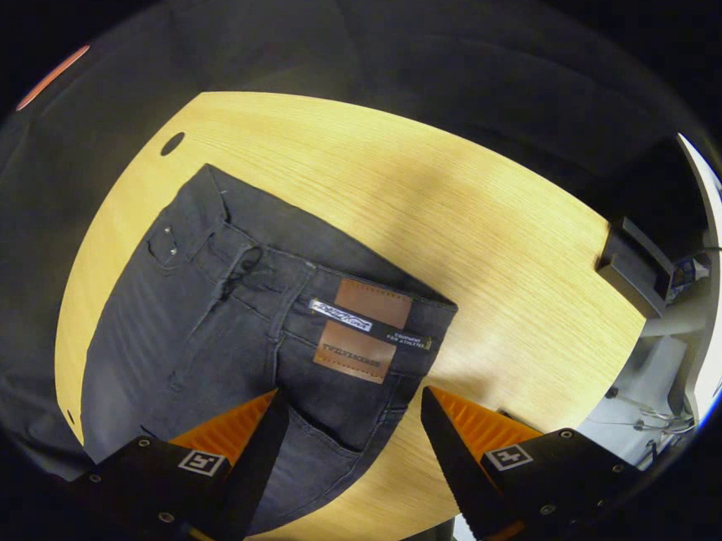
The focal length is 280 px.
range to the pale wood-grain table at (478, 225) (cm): 19.0
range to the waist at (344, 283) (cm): 16.4
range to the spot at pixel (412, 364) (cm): 15.2
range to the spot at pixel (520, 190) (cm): 19.1
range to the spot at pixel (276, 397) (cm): 13.5
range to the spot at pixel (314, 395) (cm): 15.4
